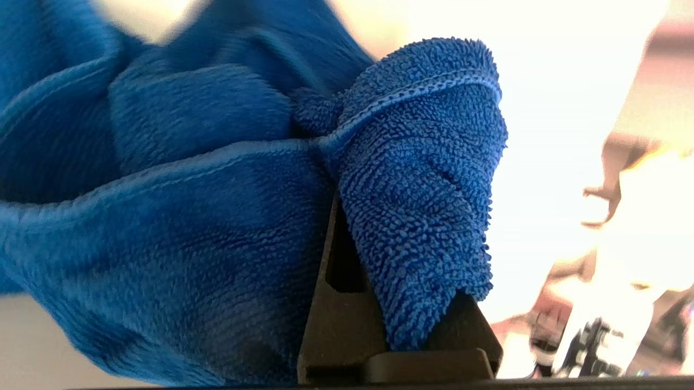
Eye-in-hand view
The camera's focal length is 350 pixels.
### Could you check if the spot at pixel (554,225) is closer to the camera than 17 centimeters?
nope

